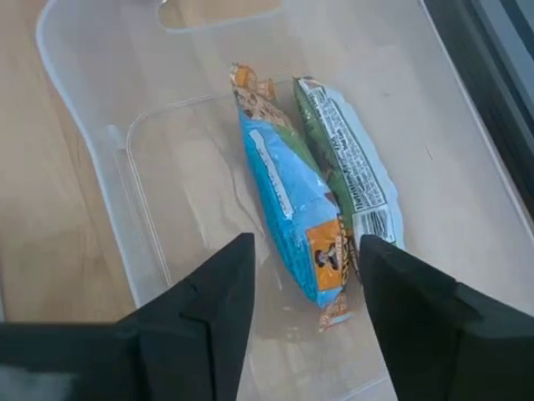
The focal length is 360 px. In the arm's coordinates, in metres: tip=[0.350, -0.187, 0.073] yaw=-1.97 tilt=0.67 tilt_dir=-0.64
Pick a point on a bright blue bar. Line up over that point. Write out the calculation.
Bright blue bar: at (289, 212)
Where the gripper would land: (263, 281)
Error right in the picture ≈ 0.008 m
Error up in the picture ≈ 0.030 m
Picture right, in the arm's axes = (cos(yaw), sin(yaw)) = (cos(-1.97), sin(-1.97)) = (-0.389, -0.921)
Picture up, in the arm's axes = (-sin(yaw), cos(yaw)) = (0.921, -0.389)
Move = error right · picture right + error up · picture up = 0.008 · (-0.389, -0.921) + 0.030 · (0.921, -0.389) = (0.025, -0.019) m
New position = tip + move = (0.350, -0.187) + (0.025, -0.019) = (0.375, -0.206) m
Distance to move = √(0.025² + (-0.019)²) = 0.031 m
Lined up already (within 0.02 m)? 0.031 ≥ 0.02, so no
